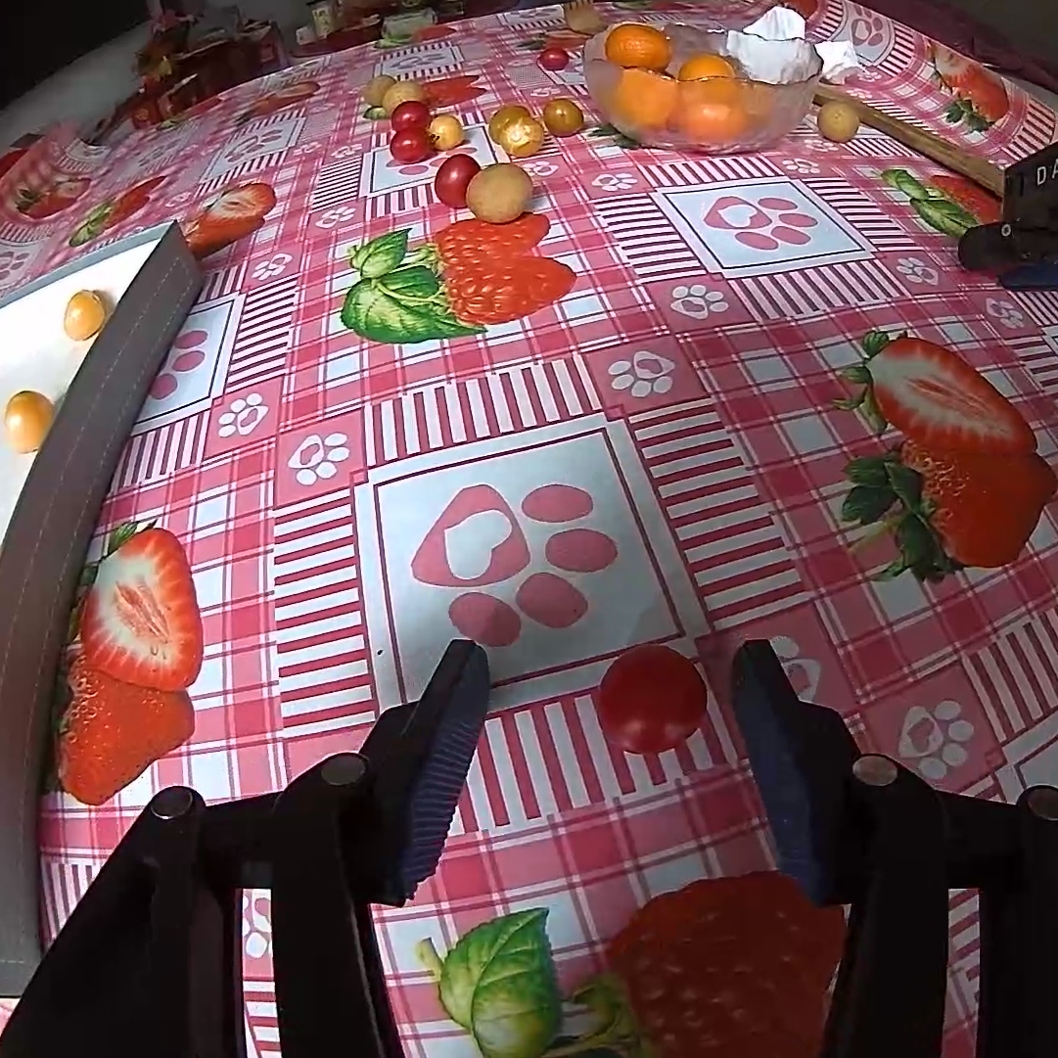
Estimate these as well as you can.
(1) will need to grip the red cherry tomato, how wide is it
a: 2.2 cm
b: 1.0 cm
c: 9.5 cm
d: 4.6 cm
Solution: a
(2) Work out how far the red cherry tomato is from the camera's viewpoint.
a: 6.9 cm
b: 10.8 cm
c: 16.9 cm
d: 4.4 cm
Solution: b
